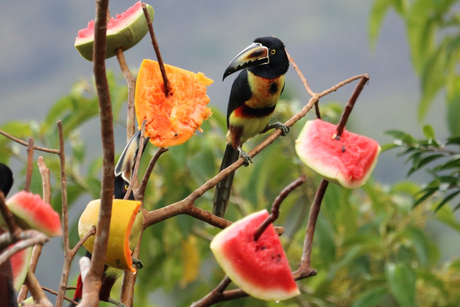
Query: In the real world, how wide is the papaya slice located at (x=172, y=107)?
[A] 0.15 m [B] 0.09 m [C] 0.26 m
Result: A
Query: How far back from the lens is the papaya slice located at (x=172, y=107)?
[A] 2.86 m [B] 1.45 m
Result: B
Query: From this vantage point, how far off is the watermelon slice located at (x=255, y=259)?
[A] 1.21 m [B] 1.93 m
Result: A
